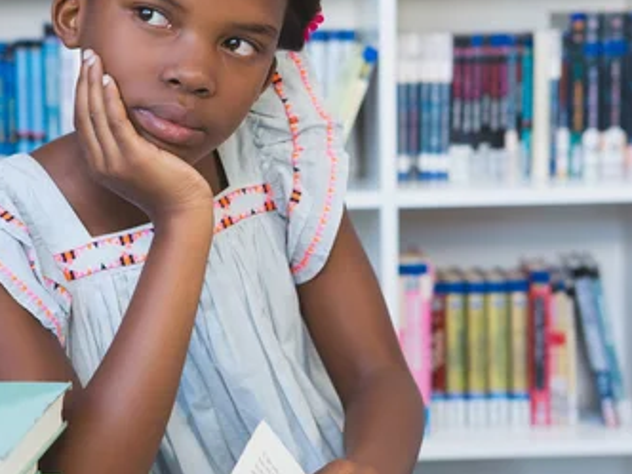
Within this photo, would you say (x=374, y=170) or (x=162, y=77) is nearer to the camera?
(x=162, y=77)

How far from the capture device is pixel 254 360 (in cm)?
125

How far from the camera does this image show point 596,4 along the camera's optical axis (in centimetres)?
251

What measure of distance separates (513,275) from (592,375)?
248 mm

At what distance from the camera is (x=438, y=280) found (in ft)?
7.82

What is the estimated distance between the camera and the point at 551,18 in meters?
2.47

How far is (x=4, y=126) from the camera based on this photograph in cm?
224

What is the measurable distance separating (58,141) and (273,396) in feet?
1.04

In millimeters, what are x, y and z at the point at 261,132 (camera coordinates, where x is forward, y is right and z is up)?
(1368, -57, 109)

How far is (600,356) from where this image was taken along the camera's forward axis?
239 cm

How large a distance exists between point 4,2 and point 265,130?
47.4 inches

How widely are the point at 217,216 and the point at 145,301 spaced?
0.32m

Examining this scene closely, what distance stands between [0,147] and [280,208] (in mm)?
1034

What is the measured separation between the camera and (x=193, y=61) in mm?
1050

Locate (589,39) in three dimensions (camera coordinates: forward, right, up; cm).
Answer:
(233, 48, 35)

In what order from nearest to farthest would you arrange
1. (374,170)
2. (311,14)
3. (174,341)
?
(174,341) < (311,14) < (374,170)

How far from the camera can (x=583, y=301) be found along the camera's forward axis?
240 centimetres

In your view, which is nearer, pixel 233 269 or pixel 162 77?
pixel 162 77

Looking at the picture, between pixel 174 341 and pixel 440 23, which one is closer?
pixel 174 341

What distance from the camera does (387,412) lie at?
46.7 inches

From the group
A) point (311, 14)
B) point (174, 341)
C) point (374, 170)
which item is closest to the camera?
point (174, 341)

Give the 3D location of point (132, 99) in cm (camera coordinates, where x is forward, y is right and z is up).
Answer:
(109, -15, 11)

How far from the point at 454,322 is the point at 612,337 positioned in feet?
0.97
